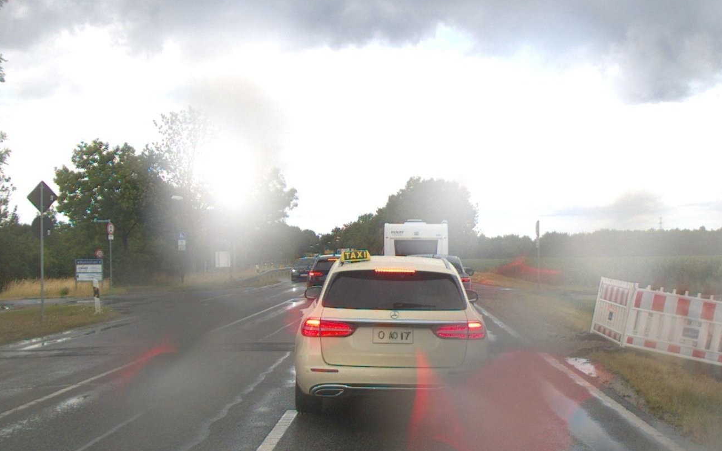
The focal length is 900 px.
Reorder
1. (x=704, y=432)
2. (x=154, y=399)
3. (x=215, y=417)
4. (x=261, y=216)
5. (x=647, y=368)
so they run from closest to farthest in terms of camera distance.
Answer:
1. (x=704, y=432)
2. (x=215, y=417)
3. (x=154, y=399)
4. (x=647, y=368)
5. (x=261, y=216)

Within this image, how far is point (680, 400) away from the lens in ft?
29.5

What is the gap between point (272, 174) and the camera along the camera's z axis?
7945 cm

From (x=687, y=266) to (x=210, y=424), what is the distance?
41.9 meters

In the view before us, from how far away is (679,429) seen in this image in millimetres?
7857

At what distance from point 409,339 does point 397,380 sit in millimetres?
349

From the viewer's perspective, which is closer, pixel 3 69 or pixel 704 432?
pixel 704 432

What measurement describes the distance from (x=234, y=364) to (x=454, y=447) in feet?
19.0

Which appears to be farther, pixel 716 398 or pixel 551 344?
pixel 551 344

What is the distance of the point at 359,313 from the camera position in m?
7.61

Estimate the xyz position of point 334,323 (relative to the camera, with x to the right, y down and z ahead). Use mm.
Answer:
(-219, 787, 7568)

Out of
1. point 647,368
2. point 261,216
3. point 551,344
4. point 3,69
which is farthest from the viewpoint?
point 261,216

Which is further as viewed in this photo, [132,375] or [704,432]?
[132,375]

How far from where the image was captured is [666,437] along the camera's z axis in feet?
24.2

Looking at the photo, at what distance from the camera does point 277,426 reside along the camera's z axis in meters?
7.89

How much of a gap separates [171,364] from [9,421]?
4165 mm

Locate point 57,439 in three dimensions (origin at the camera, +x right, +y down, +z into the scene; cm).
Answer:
(-251, 169, 753)

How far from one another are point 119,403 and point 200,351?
553cm

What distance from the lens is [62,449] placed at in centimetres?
717

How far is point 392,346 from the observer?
755cm

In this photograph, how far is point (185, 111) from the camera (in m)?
64.9

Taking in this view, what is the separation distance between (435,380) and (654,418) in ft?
7.74

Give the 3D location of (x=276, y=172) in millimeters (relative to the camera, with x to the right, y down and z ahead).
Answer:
(-7411, -4442, 79900)
